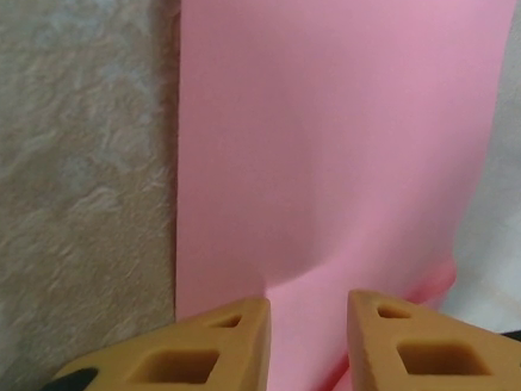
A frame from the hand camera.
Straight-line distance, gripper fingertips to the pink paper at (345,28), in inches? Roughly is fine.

2

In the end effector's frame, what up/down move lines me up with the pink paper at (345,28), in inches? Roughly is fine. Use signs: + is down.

-2

